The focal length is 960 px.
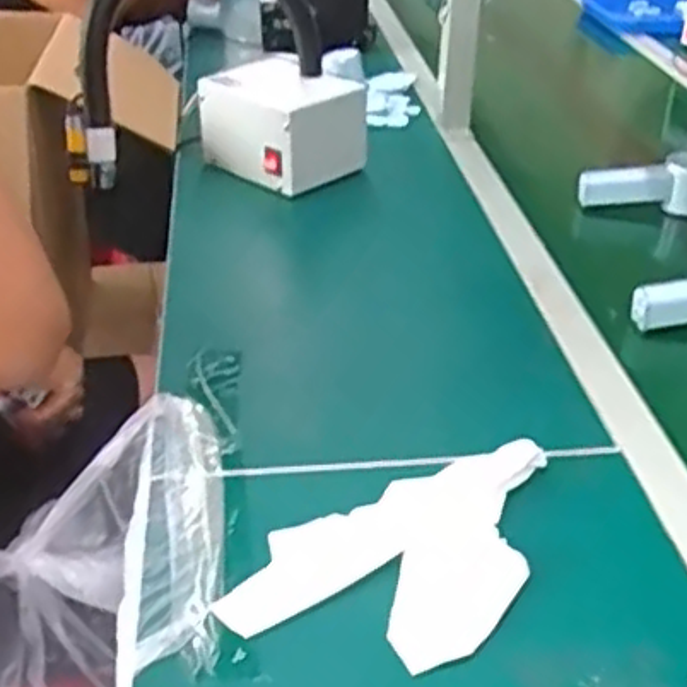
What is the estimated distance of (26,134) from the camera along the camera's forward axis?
1.064 m

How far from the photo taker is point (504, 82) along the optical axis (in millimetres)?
2518

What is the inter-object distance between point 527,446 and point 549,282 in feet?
0.946

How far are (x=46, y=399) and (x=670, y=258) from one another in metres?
0.716

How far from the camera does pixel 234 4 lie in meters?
1.789

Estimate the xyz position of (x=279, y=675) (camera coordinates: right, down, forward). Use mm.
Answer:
(-36, 189, 541)

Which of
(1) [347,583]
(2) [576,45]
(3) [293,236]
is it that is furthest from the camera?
(2) [576,45]

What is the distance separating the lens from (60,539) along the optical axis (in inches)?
30.64

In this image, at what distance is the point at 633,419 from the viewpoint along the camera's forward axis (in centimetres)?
74.9

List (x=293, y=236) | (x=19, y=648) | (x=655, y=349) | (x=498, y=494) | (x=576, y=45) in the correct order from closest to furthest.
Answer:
(x=498, y=494)
(x=19, y=648)
(x=655, y=349)
(x=293, y=236)
(x=576, y=45)

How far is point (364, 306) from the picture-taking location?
1.008 meters

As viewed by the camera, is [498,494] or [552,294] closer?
[498,494]

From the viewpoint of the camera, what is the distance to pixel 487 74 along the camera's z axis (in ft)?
8.193

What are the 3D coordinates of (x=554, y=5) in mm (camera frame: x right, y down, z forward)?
(525, -838, 2398)

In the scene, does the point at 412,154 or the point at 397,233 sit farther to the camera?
the point at 412,154

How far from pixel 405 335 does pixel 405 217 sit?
0.707ft

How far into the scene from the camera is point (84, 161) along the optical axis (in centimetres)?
98.4

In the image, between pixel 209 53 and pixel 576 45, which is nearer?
pixel 209 53

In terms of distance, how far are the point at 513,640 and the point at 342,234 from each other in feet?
2.026

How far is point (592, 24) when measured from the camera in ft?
6.386

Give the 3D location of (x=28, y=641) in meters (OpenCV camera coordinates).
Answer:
(-0.264, 0.250, 0.801)

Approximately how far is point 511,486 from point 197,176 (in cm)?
66.1

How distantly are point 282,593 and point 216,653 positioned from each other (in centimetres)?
5.8
